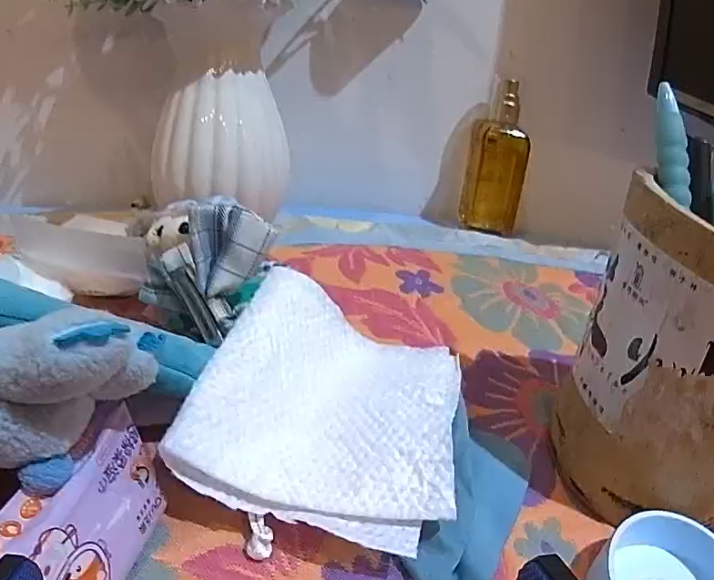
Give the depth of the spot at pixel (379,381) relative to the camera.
222 mm.
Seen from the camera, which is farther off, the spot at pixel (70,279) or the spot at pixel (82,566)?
The spot at pixel (70,279), I'd say.
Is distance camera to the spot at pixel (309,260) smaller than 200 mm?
No
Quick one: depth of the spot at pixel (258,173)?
346 mm, roughly.
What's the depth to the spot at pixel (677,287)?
I'd estimate 164 mm.
